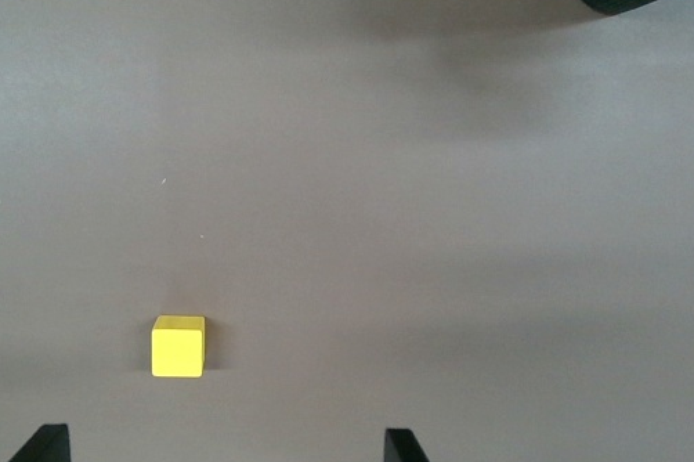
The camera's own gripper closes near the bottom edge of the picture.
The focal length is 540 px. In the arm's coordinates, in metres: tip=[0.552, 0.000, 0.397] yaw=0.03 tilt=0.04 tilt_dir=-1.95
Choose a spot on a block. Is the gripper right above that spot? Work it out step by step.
Block: pixel (180, 346)
Going straight down, the gripper lands at: (258, 247)
Offset right in the image ~ -0.078 m
Offset up in the image ~ -0.092 m
Image right, in the arm's axes = (cos(yaw), sin(yaw)) = (cos(0.03), sin(0.03)) = (1.000, 0.030)
Image up, in the arm's axes = (-sin(yaw), cos(yaw)) = (-0.030, 1.000)
Move = offset right * image right + offset up * image up = -0.078 * (1.000, 0.030) + (-0.092) * (-0.030, 1.000) = (-0.075, -0.094) m
Goal = tip + move = (0.552, 0.000) + (-0.075, -0.094) = (0.477, -0.094) m
Distance to move = sqrt((-0.075)**2 + (-0.094)**2) = 0.120 m
Lined up (within 0.02 m)? 0.120 >= 0.02, so no
